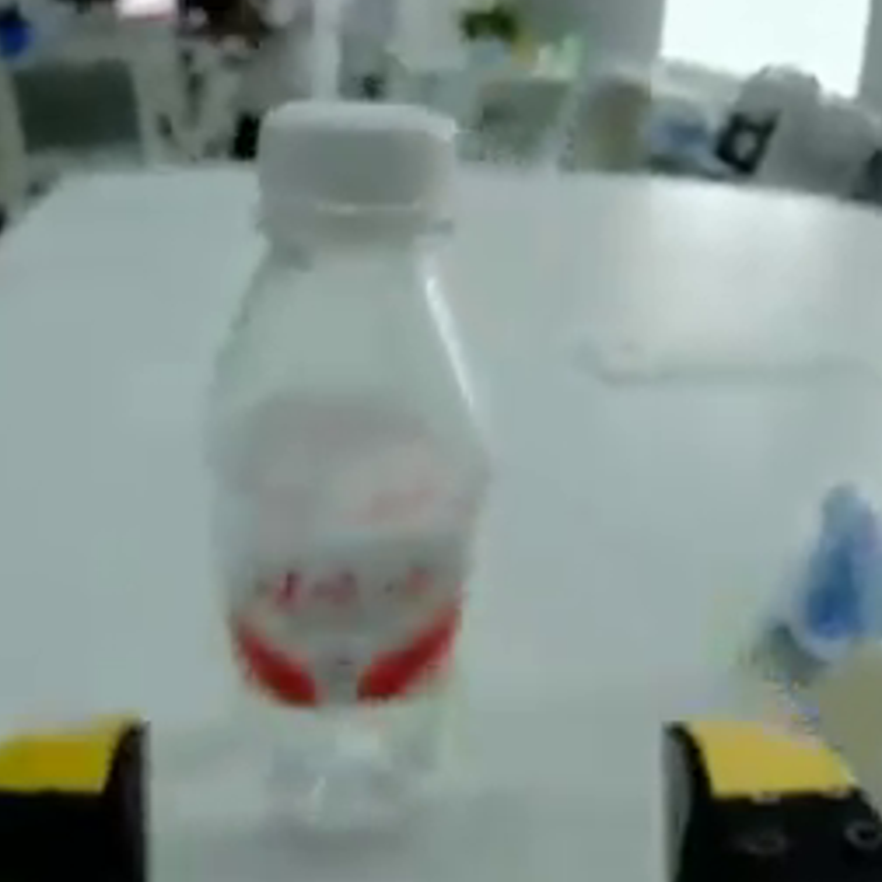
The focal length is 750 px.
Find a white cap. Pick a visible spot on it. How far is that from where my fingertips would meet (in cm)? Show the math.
Where the fingertips would meet: at (385, 711), depth ≈ 12.4 cm
White cap: at (344, 162), depth ≈ 10.6 cm
Ahead = object depth - fingertip depth = 10.6 - 12.4 = -1.8 cm
Right of the fingertips ≈ -0.6 cm
Down from the fingertips ≈ -8.9 cm
Distance = √(ahead² + right² + down²) = √((-1.8)² + (-0.6)² + (-8.9)²) = 9.1 cm
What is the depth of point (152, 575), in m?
0.26
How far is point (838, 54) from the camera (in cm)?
267.9
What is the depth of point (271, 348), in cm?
11.6
